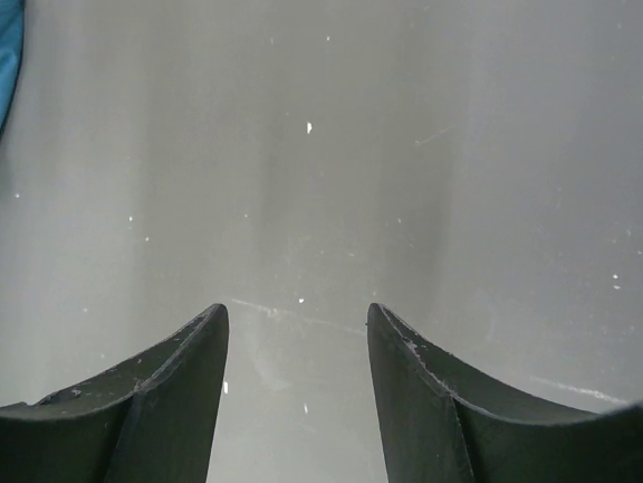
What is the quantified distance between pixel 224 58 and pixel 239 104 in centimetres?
3.2

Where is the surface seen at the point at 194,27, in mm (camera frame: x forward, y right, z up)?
(291, -85, 143)

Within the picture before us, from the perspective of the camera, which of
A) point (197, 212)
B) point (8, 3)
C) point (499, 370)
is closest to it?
point (499, 370)

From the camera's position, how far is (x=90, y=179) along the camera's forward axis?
1.104 feet

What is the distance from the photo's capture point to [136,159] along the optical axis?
0.318 metres

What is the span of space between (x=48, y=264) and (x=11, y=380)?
130 mm

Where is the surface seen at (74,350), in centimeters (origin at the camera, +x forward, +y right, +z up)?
(36.0, -21.0, -9.2)

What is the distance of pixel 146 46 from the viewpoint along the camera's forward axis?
0.307m

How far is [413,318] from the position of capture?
254 millimetres

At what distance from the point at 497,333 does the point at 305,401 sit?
128mm

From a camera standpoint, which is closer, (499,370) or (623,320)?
(623,320)

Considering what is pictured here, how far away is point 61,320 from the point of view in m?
0.362

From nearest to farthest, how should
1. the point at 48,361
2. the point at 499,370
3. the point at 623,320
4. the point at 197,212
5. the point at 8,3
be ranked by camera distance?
the point at 623,320 < the point at 499,370 < the point at 197,212 < the point at 8,3 < the point at 48,361

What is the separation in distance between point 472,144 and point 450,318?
9.5cm

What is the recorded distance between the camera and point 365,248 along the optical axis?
261 mm

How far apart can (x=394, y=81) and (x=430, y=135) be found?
0.037 m

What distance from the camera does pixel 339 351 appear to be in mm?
272

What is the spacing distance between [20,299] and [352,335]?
1.019 feet

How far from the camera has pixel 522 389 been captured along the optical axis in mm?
235

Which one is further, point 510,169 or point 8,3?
point 8,3

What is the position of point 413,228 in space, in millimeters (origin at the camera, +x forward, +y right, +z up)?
(250, 52, 7)

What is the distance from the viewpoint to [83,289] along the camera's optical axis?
1.147 ft
